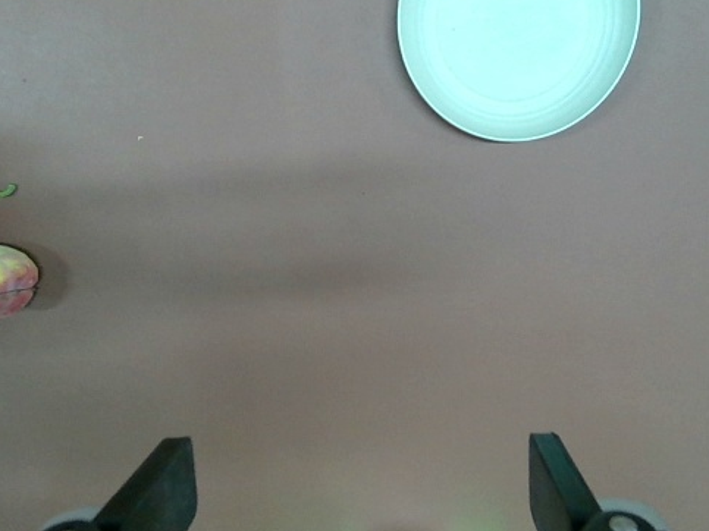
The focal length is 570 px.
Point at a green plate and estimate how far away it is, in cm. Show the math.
Location: (518, 13)
Edge pixels: (397, 13), (639, 13)
Apparent size = 639 - 397 = 242 px
Actual size ≈ 22.5 cm
Distance from the camera = focal length · actual size / apparent size = 570 · 22.5 / 242 = 53.0 cm
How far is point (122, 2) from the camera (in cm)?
55.2
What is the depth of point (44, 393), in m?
0.667
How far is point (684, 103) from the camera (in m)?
0.563
